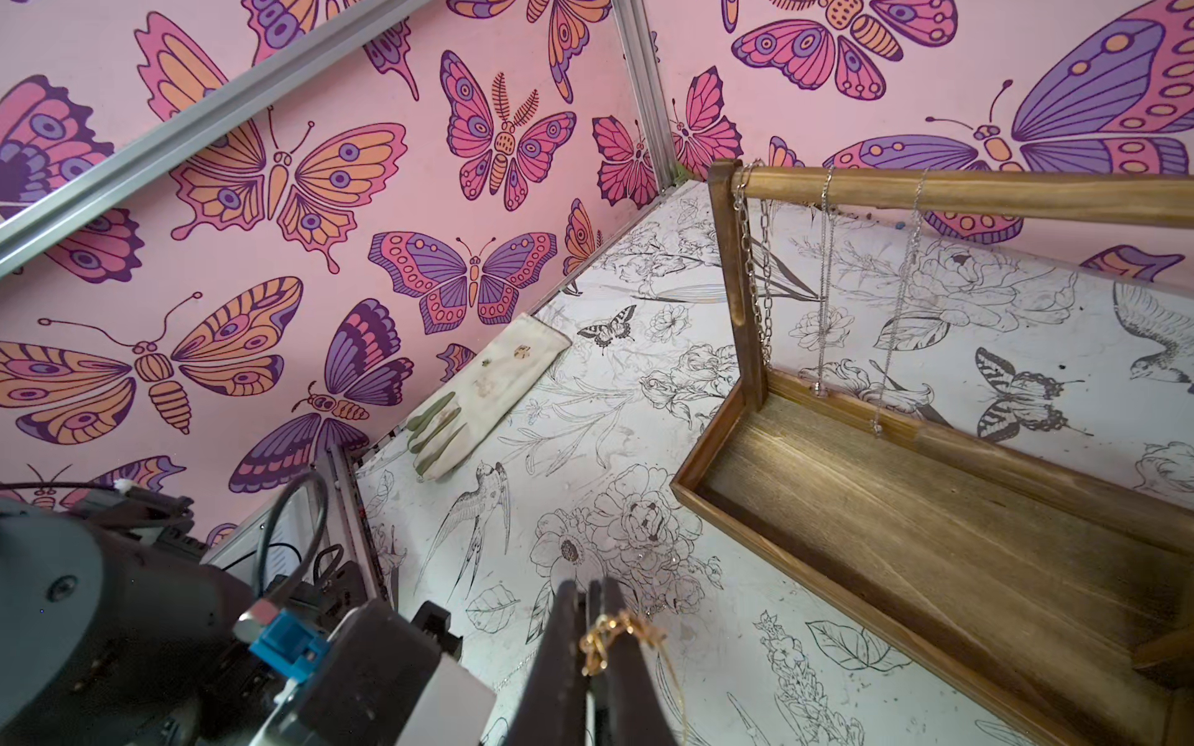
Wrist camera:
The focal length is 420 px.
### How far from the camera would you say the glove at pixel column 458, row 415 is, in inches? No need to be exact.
About 23 in

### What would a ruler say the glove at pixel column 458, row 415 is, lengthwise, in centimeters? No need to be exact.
About 25 cm

